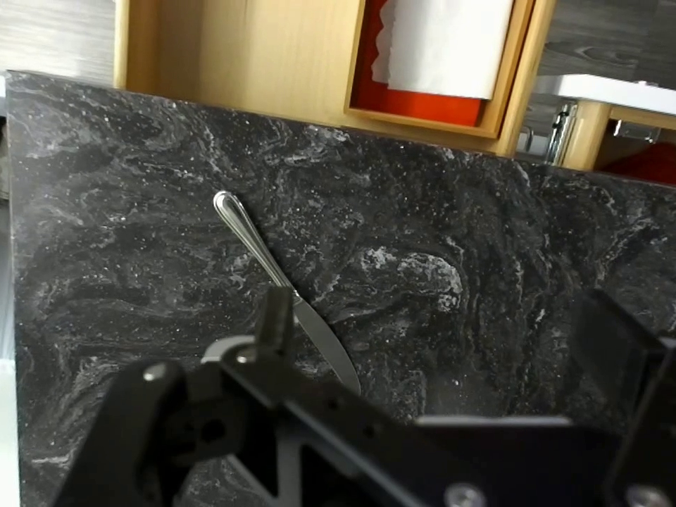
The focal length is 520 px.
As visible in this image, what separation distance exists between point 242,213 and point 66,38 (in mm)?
1077

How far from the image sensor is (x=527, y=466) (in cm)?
8.6

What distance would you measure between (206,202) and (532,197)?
0.27 meters

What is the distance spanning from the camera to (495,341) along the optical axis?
470 millimetres

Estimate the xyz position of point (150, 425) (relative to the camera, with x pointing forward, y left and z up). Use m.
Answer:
(0.091, 0.033, -0.030)

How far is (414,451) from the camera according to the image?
0.08 meters

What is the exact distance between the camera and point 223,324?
1.538 ft

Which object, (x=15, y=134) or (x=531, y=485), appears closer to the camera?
(x=531, y=485)

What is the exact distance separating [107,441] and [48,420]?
0.50m

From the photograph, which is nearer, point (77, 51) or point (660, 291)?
point (660, 291)

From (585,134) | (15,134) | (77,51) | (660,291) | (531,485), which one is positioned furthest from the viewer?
(77,51)

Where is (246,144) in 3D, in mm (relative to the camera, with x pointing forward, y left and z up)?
(418, 74, 88)

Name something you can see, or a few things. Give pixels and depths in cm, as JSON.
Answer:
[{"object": "knife", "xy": [258, 246], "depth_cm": 43.7}, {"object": "box", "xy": [418, 119], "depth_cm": 51.1}]

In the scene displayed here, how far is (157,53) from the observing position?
53.5 centimetres

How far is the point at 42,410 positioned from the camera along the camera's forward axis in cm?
50.2

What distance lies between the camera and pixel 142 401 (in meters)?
0.10

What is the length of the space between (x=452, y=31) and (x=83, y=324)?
17.70 inches

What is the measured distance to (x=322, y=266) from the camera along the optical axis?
449 mm
